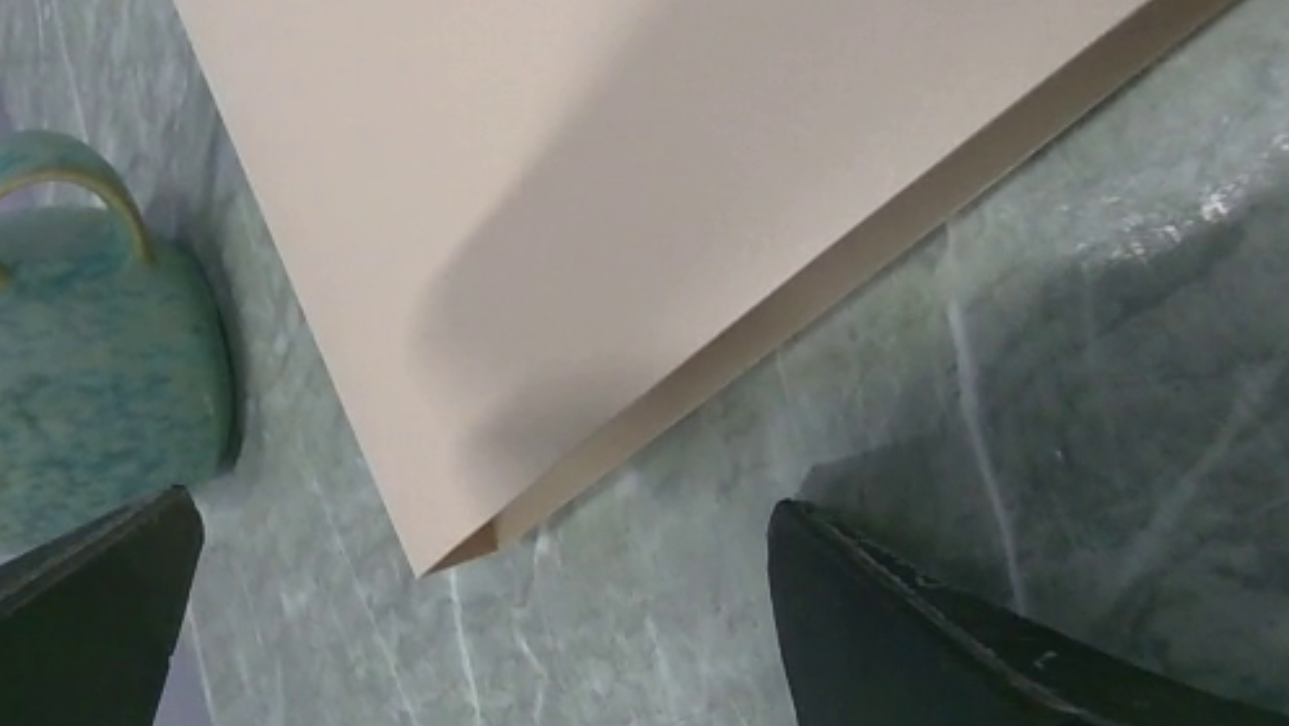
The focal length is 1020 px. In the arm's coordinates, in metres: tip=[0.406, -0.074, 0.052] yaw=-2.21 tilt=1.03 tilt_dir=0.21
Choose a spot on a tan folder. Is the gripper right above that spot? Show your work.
Tan folder: pixel (600, 63)
Where the gripper would land: (650, 466)
Error right in the picture ≈ 0.007 m (measured in the arm's xy plane; from this camera angle, the point appears left of the landing spot)
Error up in the picture ≈ 0.064 m
Picture right, in the arm's axes = (cos(yaw), sin(yaw)) = (cos(-2.21), sin(-2.21)) = (-0.597, -0.803)
Picture up, in the arm's axes = (-sin(yaw), cos(yaw)) = (0.803, -0.597)
Move = error right · picture right + error up · picture up = 0.007 · (-0.597, -0.803) + 0.064 · (0.803, -0.597) = (0.047, -0.044) m
Goal = tip + move = (0.406, -0.074) + (0.047, -0.044) = (0.453, -0.118) m
Length of the move = √(0.047² + (-0.044)²) = 0.064 m
Lined up (within 0.02 m)? 0.064 ≥ 0.02, so no
